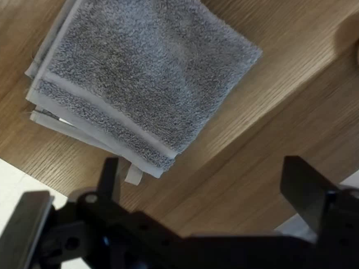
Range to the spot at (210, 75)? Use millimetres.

322

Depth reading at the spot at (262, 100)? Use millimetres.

349

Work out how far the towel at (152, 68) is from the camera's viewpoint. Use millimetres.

307

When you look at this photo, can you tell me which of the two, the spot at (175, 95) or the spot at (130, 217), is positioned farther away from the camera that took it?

spot at (175, 95)

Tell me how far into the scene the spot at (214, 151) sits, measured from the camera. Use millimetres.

372

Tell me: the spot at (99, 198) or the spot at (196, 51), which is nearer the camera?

spot at (99, 198)

